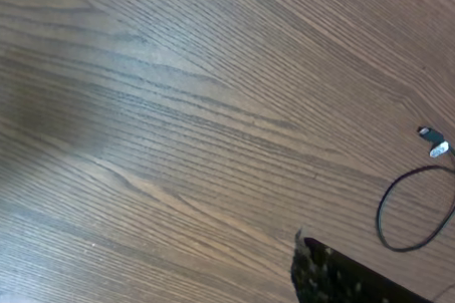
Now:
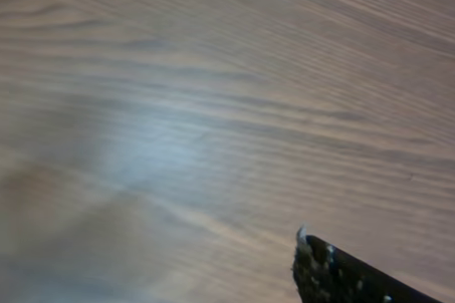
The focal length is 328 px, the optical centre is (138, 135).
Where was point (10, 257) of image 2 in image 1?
out of view
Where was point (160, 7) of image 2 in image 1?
[148, 4]
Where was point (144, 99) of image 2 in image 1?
[120, 87]
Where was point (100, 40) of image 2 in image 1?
[90, 28]
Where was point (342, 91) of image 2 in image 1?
[285, 103]
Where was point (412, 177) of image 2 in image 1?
[316, 176]
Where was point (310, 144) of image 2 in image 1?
[247, 142]
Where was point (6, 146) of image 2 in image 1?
out of view
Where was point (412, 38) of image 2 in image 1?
[356, 67]
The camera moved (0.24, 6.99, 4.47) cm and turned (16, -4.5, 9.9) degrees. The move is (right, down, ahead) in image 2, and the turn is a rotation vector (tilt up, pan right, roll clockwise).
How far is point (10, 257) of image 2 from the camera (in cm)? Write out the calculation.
Same point in image 1: out of view, so can't triangulate
Depth ≈ 23.4 cm
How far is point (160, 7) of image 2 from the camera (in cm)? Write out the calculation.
Same point in image 1: (148, 4)
Lens distortion: small
Corrected for the turn = (148, 4) rotated by (-16, 4.5, -9.9) degrees = (159, 99)
Parallax in y = 99 - 7 = 92 px
Pixels from centre = 99 - 135 = -36 px
Depth = (focal length * move down - pixels from centre * move ahead) / parallax = (328 * 6.99 - (-36) * 4.47) / 92 = (2292.72 - (-160.92)) / 92 = 2453.64 / 92 = 26.7 cm
